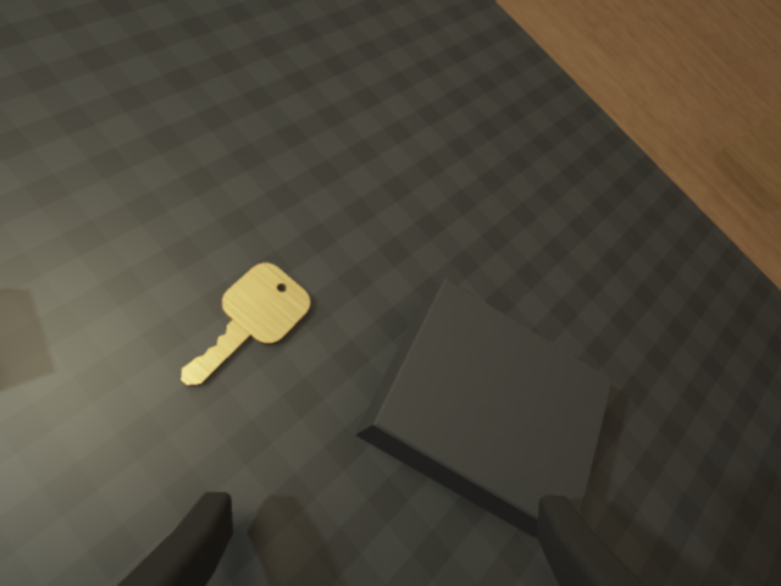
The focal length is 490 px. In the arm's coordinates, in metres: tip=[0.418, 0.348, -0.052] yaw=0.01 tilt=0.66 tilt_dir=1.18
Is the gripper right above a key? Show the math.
Key: at (253, 316)
Going straight down, the gripper lands at: (359, 515)
Gap right in the image ≈ -0.043 m
Gap up in the image ≈ 0.067 m
Image right, in the arm's axes = (cos(yaw), sin(yaw)) = (cos(0.01), sin(0.01)) = (1.000, 0.010)
Image up, in the arm's axes = (-sin(yaw), cos(yaw)) = (-0.010, 1.000)
Move = gap right · image right + gap up · image up = -0.043 · (1.000, 0.010) + 0.067 · (-0.010, 1.000) = (-0.044, 0.067) m
New position = tip + move = (0.418, 0.348) + (-0.044, 0.067) = (0.374, 0.415) m
Length of the move = √((-0.044)² + 0.067²) = 0.080 m
Lined up (within 0.02 m)? 0.080 ≥ 0.02, so no
